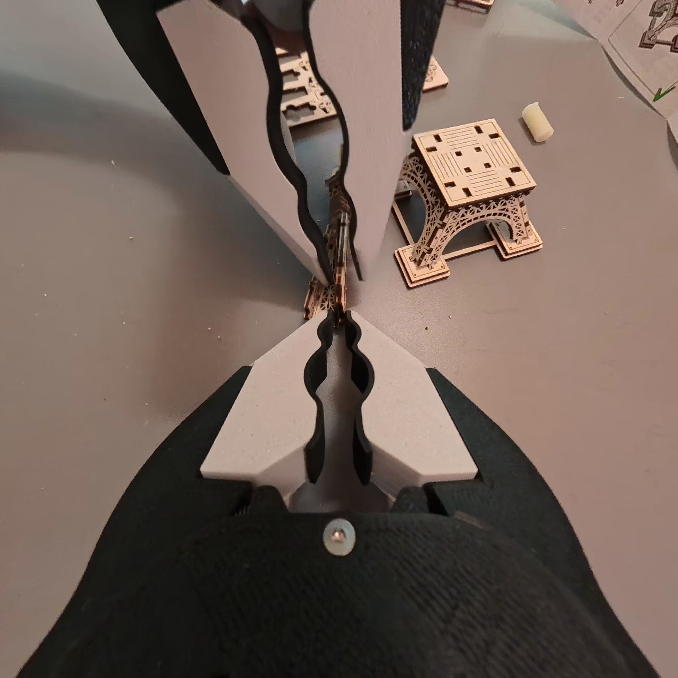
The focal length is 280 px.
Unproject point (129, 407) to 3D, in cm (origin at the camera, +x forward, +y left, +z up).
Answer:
(14.5, 10.7, -3.5)

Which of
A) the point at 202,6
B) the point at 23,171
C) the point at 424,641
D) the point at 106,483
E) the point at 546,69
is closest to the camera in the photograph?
the point at 424,641

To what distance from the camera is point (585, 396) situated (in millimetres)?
145

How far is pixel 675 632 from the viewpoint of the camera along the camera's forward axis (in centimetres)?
11.7

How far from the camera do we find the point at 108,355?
6.03 inches

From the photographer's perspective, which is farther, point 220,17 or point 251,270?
point 251,270

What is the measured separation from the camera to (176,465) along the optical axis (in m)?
0.065

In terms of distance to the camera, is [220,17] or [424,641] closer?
[424,641]

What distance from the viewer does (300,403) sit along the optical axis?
0.265 feet

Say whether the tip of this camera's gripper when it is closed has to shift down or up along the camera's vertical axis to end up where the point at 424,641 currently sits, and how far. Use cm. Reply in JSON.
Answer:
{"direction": "down", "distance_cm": 5.6}

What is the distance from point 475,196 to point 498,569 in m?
0.143

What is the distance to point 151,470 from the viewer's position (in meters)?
0.064

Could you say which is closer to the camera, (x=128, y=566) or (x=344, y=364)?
(x=128, y=566)

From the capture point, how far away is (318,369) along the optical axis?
10.4 centimetres

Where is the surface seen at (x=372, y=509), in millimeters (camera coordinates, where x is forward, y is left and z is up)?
(132, -15, -79)

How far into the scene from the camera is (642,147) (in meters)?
0.191

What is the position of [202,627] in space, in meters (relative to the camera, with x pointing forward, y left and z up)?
(0.040, 0.019, -0.041)

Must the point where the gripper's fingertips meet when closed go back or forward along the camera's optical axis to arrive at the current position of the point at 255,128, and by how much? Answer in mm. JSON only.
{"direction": "back", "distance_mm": 58}

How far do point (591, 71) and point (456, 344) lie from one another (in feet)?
0.804

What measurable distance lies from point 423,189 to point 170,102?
118mm

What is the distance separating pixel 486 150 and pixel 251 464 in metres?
0.176

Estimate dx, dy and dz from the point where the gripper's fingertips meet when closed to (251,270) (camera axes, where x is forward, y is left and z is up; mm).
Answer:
(15, 52, 26)

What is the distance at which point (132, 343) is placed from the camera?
0.509 feet

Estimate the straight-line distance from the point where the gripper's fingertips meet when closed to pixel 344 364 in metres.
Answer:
0.028

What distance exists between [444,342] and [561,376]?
6.2 centimetres

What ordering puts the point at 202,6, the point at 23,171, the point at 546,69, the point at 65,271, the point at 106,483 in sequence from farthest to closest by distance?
the point at 546,69
the point at 23,171
the point at 65,271
the point at 106,483
the point at 202,6

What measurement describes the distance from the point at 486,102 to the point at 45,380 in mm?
327
